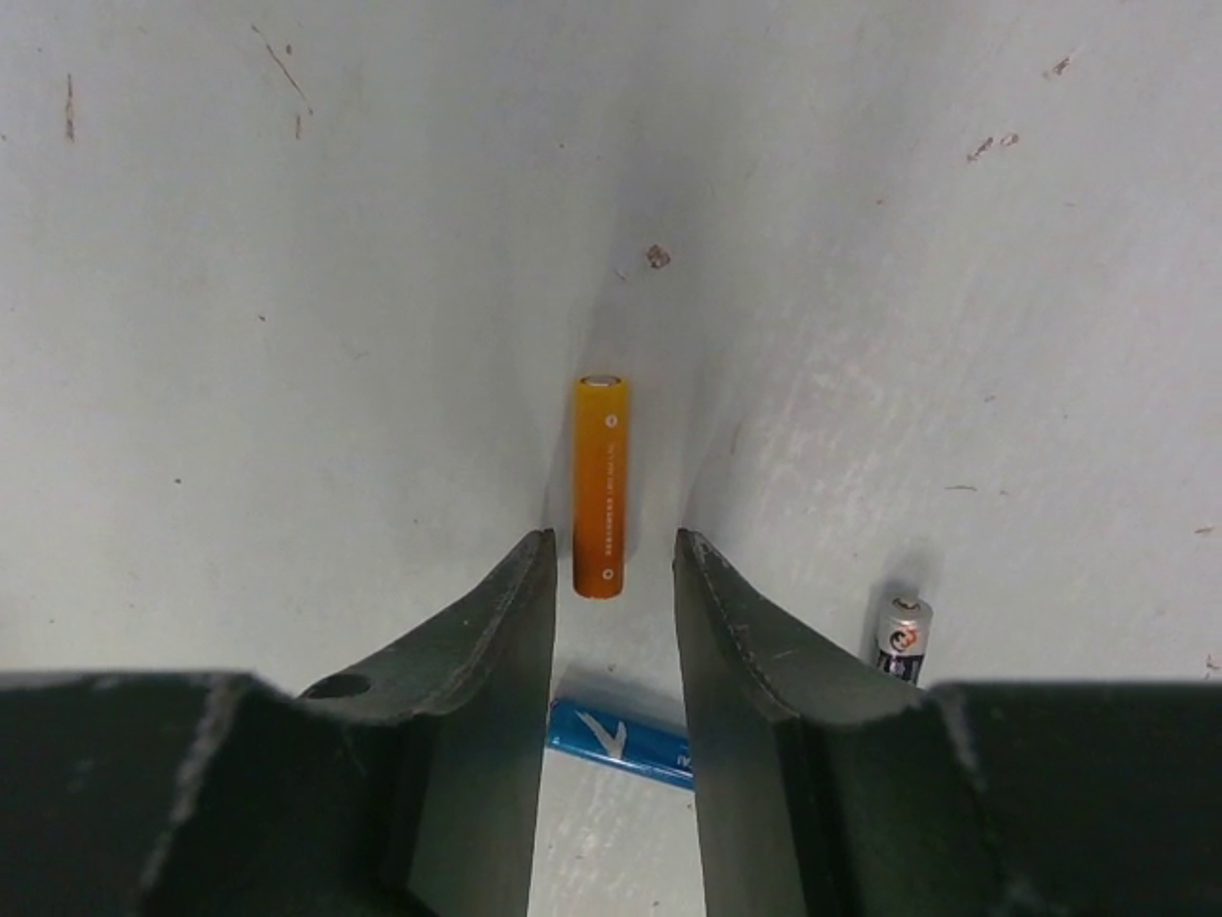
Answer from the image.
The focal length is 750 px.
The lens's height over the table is 13.7cm.
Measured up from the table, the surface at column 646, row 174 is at 0.0cm.
